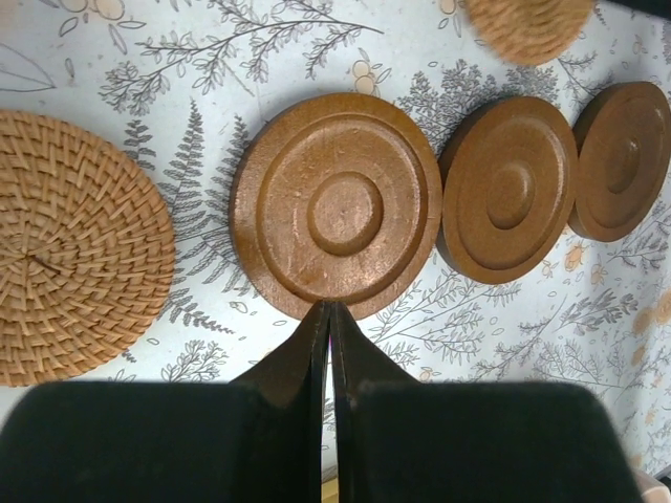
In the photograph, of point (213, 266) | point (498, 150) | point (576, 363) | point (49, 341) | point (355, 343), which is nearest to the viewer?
point (355, 343)

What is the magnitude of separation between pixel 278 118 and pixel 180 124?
0.125ft

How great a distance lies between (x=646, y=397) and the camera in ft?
1.387

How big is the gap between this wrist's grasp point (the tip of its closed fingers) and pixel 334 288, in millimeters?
50

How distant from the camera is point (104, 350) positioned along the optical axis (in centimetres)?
16.1

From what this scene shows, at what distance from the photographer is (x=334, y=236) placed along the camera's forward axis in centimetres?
19.5

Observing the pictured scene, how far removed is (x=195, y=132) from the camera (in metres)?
0.162

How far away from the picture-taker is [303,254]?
0.188m

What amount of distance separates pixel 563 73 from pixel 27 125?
0.273 m

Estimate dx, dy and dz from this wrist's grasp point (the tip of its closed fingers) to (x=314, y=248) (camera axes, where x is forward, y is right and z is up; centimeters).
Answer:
(4.1, -0.8, 2.3)

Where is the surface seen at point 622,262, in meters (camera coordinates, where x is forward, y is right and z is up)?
(0.331, 0.233, -0.004)

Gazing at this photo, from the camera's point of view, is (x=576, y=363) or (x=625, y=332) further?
(x=625, y=332)

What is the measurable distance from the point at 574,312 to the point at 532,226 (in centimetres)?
11.1

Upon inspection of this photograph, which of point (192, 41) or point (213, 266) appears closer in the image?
point (192, 41)

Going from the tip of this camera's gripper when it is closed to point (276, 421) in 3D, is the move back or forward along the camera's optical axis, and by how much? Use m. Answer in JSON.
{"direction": "back", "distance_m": 0.103}

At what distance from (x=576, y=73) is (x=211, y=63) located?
0.724ft

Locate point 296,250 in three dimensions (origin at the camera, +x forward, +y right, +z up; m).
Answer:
(0.186, -0.019, 0.003)

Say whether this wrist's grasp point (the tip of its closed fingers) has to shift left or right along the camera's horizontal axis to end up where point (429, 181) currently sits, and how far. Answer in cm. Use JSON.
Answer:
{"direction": "right", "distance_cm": 5.0}

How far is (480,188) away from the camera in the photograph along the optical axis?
0.227 m

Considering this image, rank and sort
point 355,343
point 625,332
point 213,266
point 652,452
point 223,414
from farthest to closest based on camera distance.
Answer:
point 652,452
point 625,332
point 213,266
point 355,343
point 223,414

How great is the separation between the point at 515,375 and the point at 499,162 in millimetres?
167

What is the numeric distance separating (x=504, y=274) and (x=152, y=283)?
0.199 meters

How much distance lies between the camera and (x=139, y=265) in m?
0.159

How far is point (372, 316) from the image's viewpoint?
0.747 feet

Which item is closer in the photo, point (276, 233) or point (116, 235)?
point (116, 235)

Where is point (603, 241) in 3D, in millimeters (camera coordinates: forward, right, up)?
(291, 191, 11)

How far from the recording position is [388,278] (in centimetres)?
21.2
